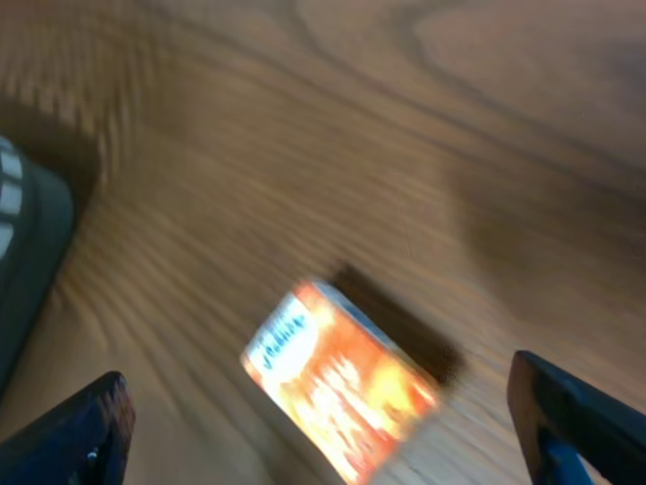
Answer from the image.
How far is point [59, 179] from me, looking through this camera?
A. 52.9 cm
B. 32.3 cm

B

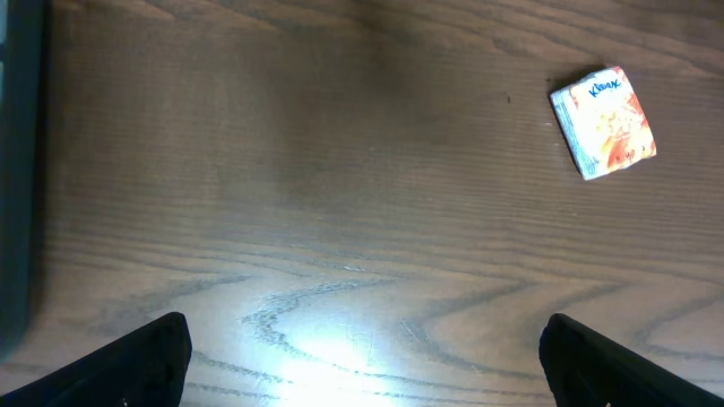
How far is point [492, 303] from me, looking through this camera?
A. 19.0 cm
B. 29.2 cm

B

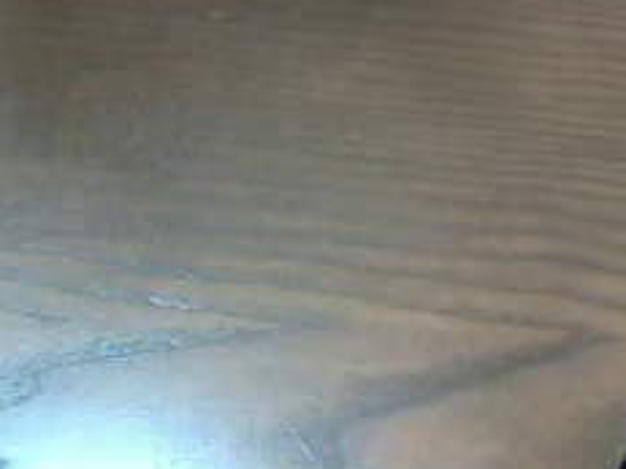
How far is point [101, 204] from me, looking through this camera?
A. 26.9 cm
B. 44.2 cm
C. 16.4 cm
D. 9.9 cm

A

